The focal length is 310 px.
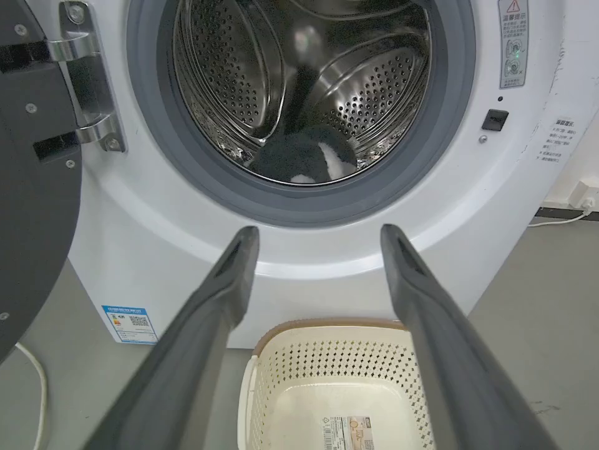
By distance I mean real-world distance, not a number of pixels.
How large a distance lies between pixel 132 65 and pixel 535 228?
1.160m

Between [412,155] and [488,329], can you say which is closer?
[412,155]

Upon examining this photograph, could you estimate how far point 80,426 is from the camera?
1.613ft

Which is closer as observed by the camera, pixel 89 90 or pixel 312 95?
pixel 89 90

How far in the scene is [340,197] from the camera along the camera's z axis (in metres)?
0.410

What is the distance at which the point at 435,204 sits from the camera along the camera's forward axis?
376 millimetres

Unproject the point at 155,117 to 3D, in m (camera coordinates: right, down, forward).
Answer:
(-0.151, -0.112, 0.325)

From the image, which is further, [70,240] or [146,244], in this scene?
[146,244]

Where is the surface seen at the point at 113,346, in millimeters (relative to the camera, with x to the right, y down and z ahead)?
(-347, 226, 594)

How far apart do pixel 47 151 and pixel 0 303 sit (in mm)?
146

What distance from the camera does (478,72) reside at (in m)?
0.280

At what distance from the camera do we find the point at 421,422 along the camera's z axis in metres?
0.482

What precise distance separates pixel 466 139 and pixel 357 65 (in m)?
0.404

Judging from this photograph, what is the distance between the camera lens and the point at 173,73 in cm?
34.0

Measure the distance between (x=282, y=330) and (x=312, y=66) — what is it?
528 millimetres

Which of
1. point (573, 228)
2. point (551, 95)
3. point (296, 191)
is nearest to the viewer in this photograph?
point (551, 95)

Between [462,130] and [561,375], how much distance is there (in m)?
0.616

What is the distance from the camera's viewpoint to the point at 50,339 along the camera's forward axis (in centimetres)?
59.9

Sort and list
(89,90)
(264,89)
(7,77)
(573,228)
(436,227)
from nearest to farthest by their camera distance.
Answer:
(7,77) → (89,90) → (436,227) → (264,89) → (573,228)

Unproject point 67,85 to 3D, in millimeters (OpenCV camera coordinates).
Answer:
(-216, -130, 289)

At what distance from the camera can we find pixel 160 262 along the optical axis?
433 millimetres

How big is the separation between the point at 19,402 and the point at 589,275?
52.73 inches

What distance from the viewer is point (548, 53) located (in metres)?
0.254
